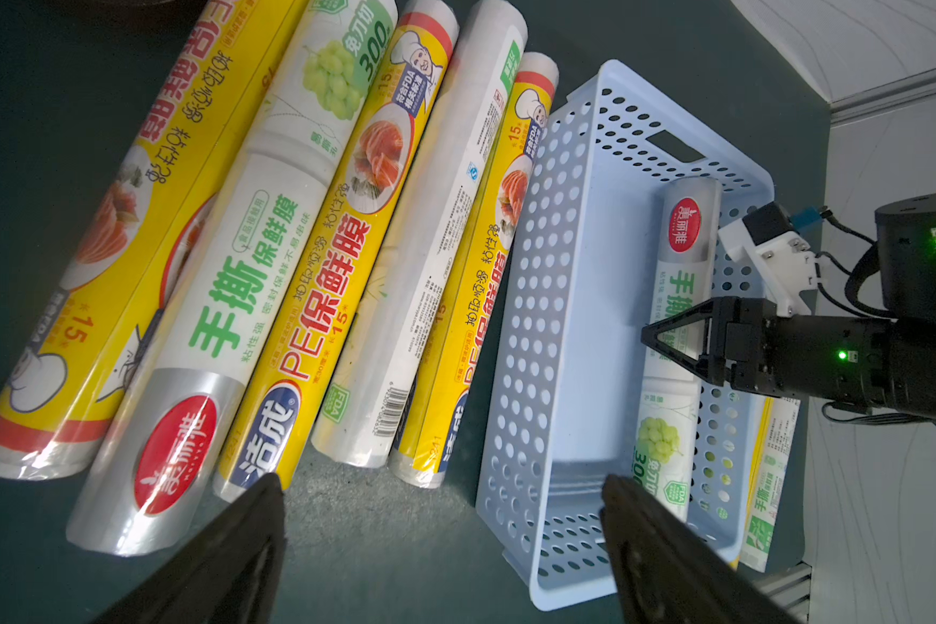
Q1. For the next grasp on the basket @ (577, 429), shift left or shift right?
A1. Right

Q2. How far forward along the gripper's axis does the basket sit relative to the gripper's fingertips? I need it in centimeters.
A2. 19.2 cm

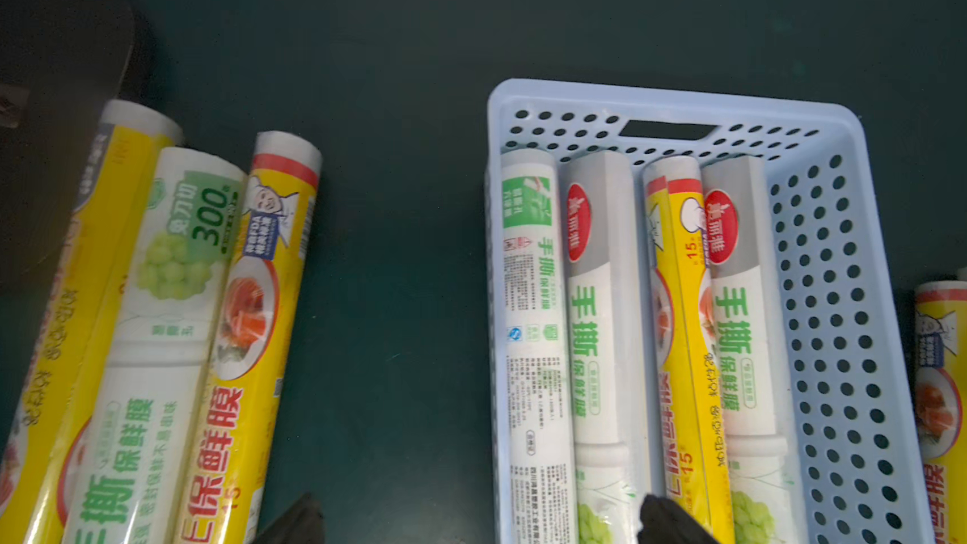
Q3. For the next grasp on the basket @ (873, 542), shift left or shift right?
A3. Right

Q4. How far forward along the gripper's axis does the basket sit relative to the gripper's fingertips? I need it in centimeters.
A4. 9.2 cm

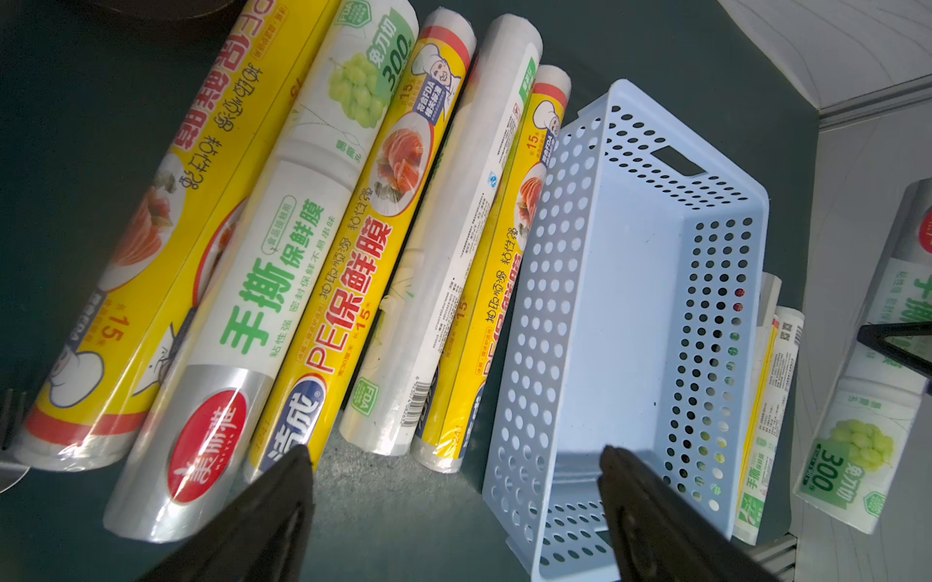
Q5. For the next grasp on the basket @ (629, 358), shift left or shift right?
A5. Right

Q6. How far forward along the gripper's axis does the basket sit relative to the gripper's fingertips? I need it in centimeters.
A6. 22.9 cm

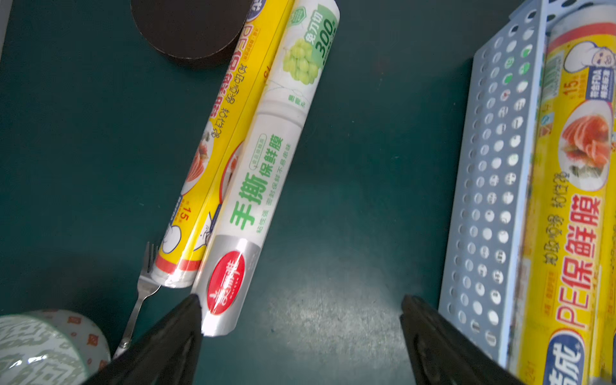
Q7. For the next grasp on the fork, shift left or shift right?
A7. Left

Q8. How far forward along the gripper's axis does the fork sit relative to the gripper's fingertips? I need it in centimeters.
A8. 9.1 cm

